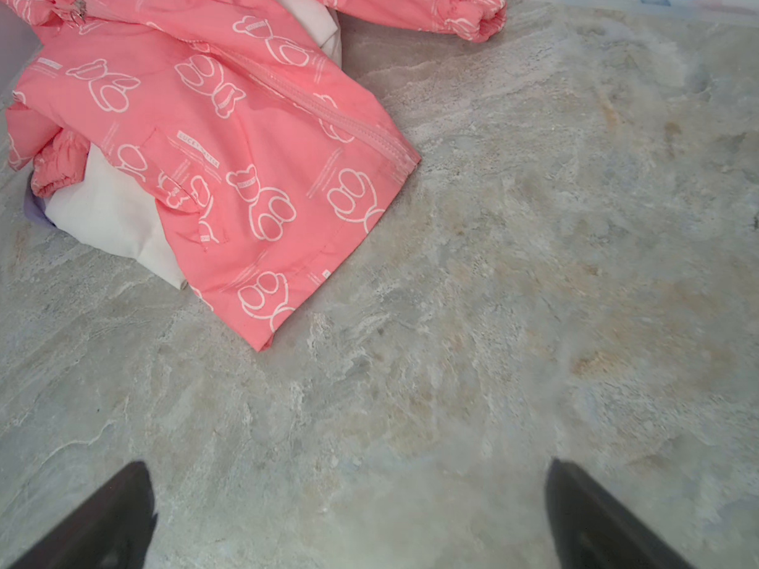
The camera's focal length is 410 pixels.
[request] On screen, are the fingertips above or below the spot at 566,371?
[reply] below
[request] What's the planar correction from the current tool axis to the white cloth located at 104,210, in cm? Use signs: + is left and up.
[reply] [21, -5]
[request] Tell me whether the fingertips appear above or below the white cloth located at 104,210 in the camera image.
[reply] below
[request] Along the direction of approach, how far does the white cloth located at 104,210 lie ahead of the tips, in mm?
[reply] 286
